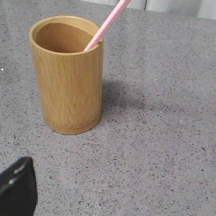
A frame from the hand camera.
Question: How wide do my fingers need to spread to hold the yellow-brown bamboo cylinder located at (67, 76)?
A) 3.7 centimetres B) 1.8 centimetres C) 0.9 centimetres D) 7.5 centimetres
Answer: D

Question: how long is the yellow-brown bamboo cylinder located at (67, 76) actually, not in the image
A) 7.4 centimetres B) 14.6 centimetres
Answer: B

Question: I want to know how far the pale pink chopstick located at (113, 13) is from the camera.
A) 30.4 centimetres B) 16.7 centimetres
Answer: A

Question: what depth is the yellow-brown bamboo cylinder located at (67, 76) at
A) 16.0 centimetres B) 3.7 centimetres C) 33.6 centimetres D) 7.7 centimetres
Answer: C

